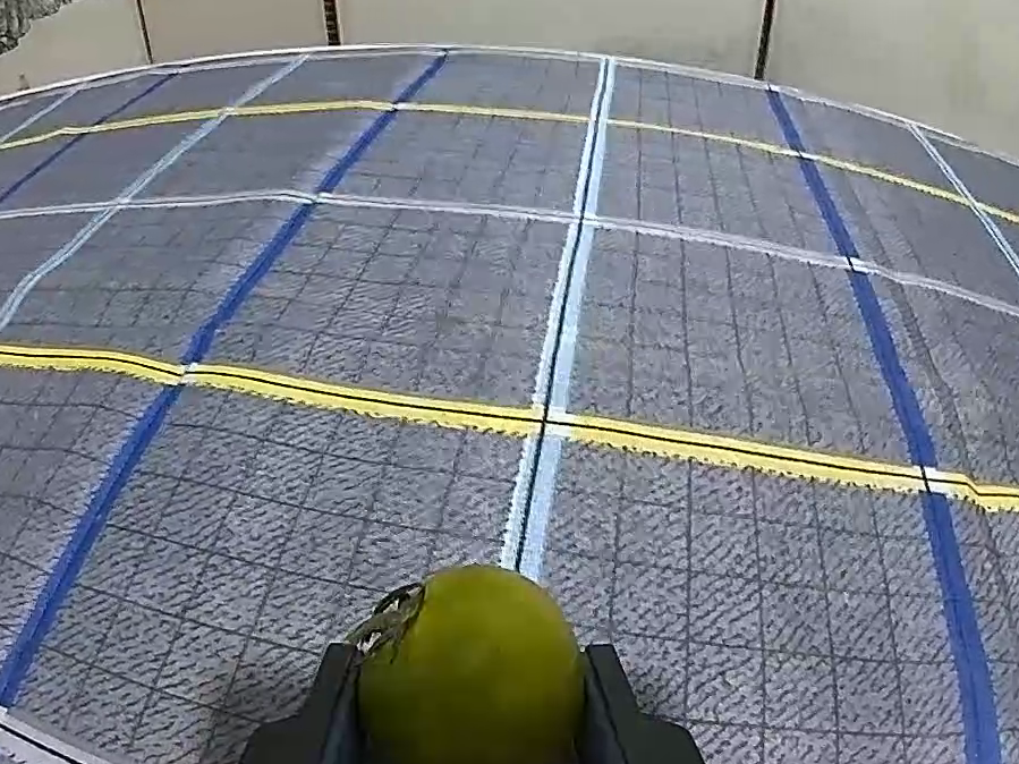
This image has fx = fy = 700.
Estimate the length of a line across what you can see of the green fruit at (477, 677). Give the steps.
Real size ≈ 3.4 cm
Opposite edges: (358, 685), (582, 671)
Apparent size = √((582 − 358)² + (685 − 671)²) = 224 px
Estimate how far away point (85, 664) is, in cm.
12.9
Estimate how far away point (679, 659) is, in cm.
13.0
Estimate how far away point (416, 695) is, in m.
0.098
